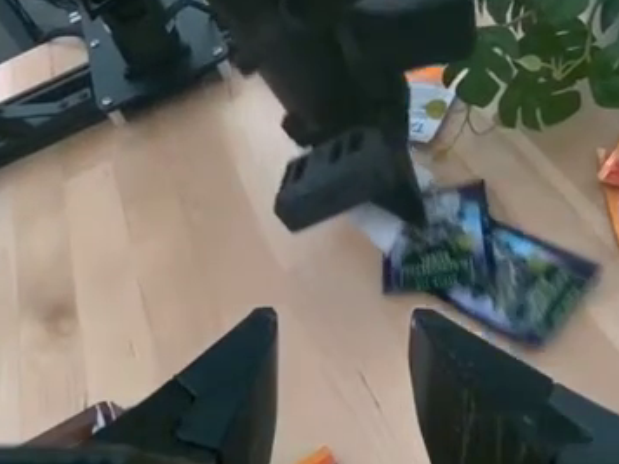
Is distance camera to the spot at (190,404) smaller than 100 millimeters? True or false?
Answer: True
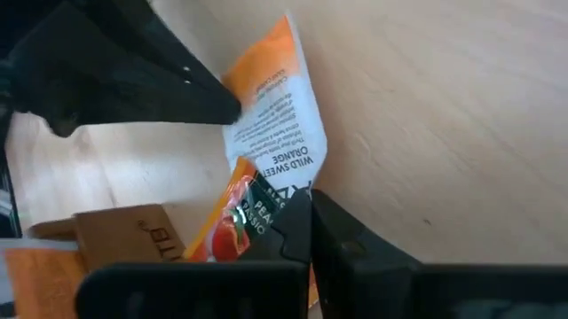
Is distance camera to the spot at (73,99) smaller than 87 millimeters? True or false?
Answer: False
